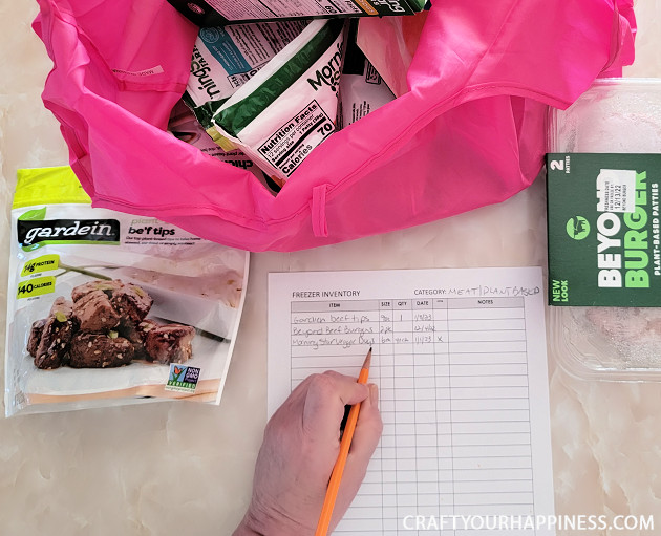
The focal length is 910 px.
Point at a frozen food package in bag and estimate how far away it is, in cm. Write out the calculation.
Position in the image: (286, 103)
Opposite edges: (251, 157), (343, 21)
Size in the image = sqrt((343 - 251)^2 + (157 - 21)^2) = 164 px
Real size ≈ 11.5 cm
Distance = focal length * real size / size in the image = 910 * 11.5 / 164 = 63.8 cm
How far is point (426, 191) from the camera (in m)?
0.673
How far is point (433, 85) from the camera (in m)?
0.590
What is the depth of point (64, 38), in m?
0.608
